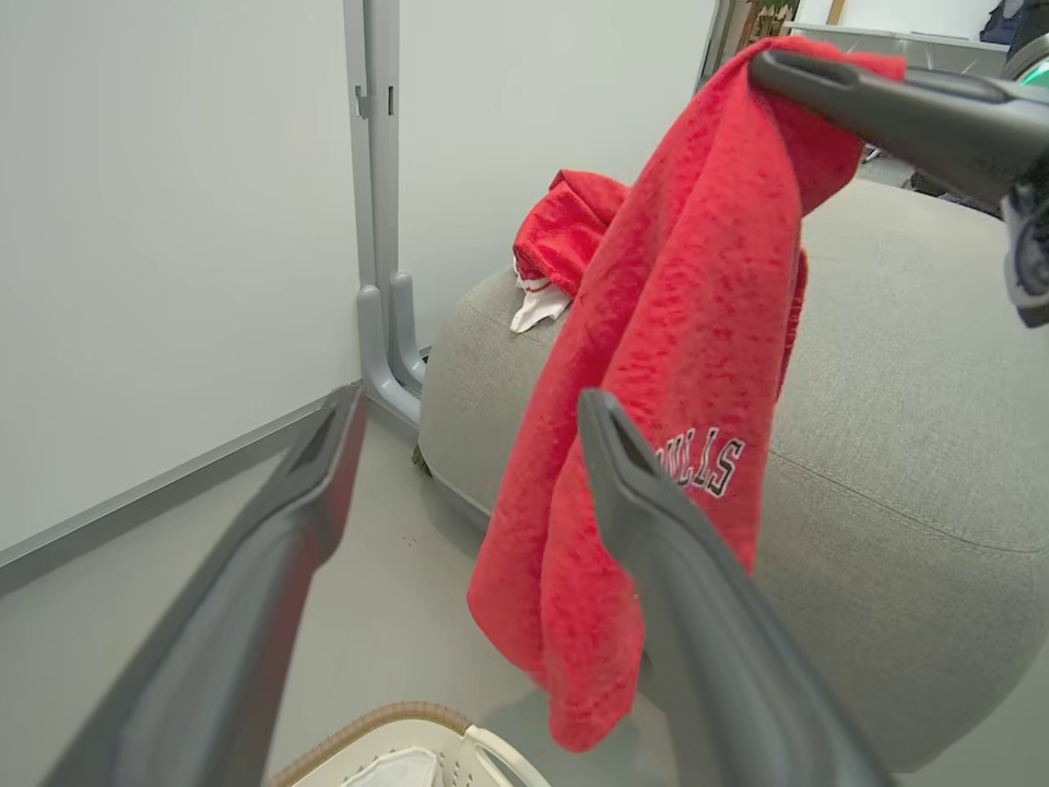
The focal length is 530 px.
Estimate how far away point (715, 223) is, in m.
0.164
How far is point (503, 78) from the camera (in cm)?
81.8
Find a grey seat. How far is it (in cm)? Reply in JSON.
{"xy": [915, 515], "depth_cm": 34.5}
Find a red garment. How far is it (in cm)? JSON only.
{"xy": [676, 337], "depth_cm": 16.9}
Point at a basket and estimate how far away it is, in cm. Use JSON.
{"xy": [462, 761], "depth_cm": 39.1}
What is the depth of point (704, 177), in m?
0.167
